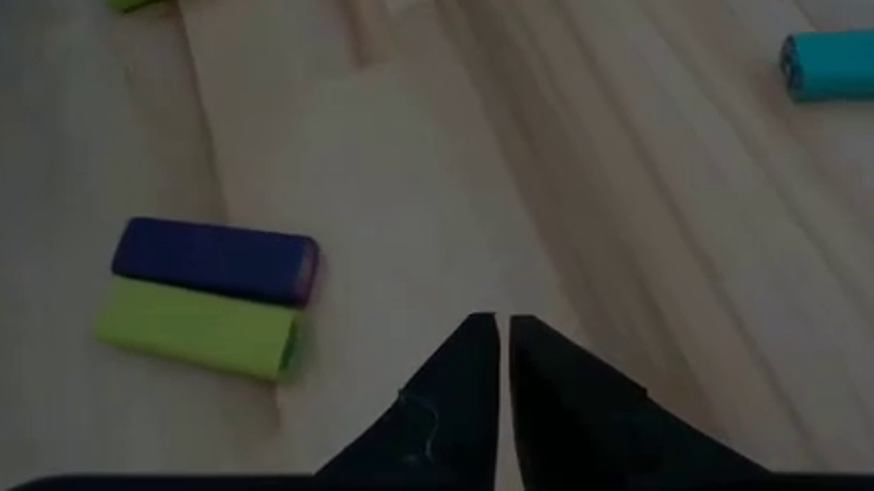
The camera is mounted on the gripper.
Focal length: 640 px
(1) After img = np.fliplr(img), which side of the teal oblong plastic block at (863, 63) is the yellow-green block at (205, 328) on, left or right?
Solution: right
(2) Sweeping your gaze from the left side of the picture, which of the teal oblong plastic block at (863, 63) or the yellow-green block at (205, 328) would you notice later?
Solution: the teal oblong plastic block
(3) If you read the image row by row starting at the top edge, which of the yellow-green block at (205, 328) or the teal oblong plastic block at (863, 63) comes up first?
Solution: the teal oblong plastic block
